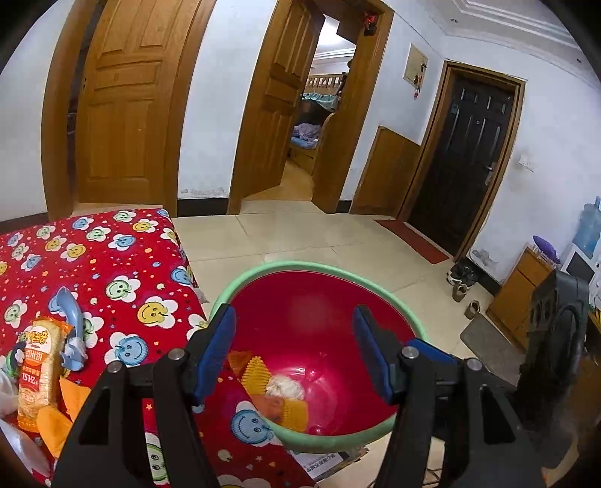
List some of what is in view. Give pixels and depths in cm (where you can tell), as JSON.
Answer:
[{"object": "table", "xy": [94, 263]}, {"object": "snack packet", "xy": [36, 372]}, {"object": "red basin", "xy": [327, 308], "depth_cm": 34.9}]

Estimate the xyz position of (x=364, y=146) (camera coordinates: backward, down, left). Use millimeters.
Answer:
(-1797, -884, -575)

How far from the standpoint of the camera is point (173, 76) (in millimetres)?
973

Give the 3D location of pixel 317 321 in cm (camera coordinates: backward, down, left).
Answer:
(-36.3, 11.8, -3.3)

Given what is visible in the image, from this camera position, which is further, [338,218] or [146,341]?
[338,218]

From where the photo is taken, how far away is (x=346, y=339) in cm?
35.7

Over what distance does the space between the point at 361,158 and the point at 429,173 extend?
938 millimetres

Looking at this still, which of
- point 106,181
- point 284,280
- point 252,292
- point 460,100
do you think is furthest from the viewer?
point 460,100

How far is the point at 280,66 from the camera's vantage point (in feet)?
4.595

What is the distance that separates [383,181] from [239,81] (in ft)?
5.330

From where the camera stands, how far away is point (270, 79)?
4.593 feet

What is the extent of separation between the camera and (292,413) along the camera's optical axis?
12.17 inches

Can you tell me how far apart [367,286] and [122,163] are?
1.696 m

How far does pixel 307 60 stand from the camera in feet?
5.371

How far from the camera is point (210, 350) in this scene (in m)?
0.076

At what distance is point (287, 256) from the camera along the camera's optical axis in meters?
1.322

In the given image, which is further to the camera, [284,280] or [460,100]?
[460,100]

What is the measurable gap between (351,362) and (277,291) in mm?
190
